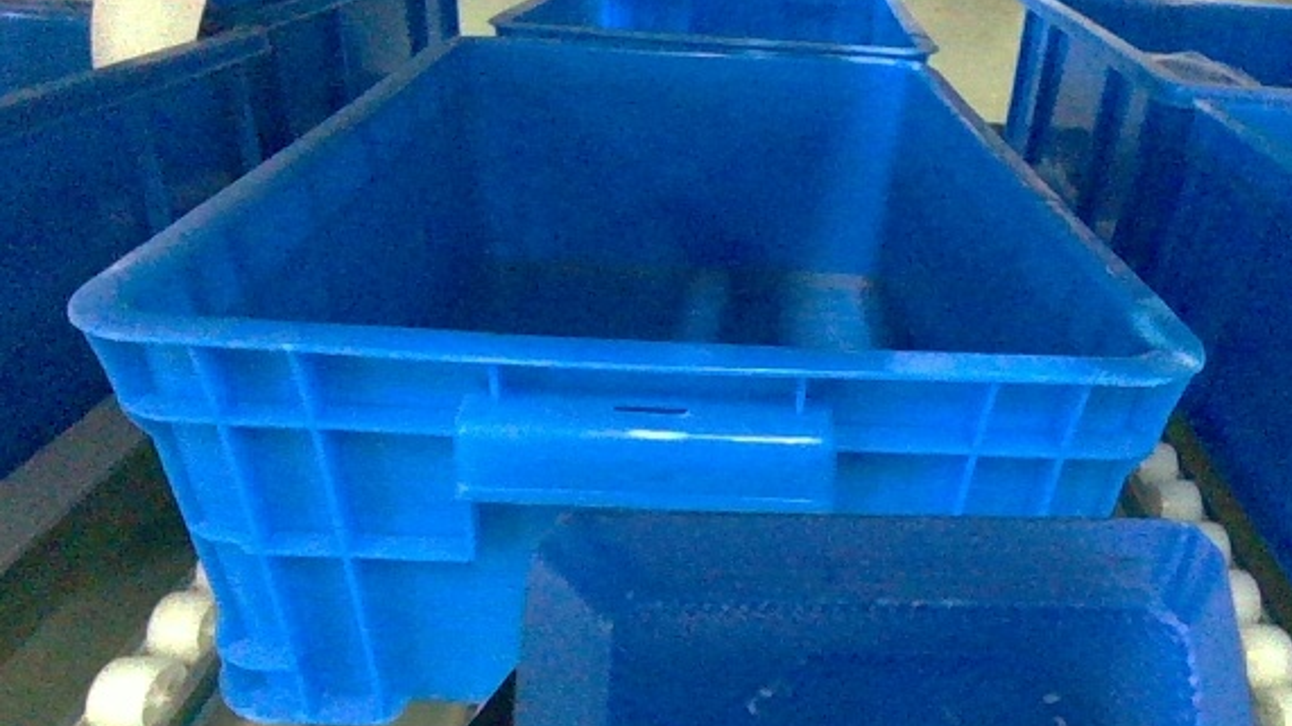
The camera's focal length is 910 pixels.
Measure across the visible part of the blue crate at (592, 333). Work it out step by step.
Physical size ≈ 33.1 cm
Edge pixels: (163, 461), (1048, 199)
Apparent size = √((1048 − 163)² + (461 − 199)²) = 923 px
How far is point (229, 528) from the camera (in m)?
0.278
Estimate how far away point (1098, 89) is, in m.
0.741
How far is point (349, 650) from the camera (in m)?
0.305
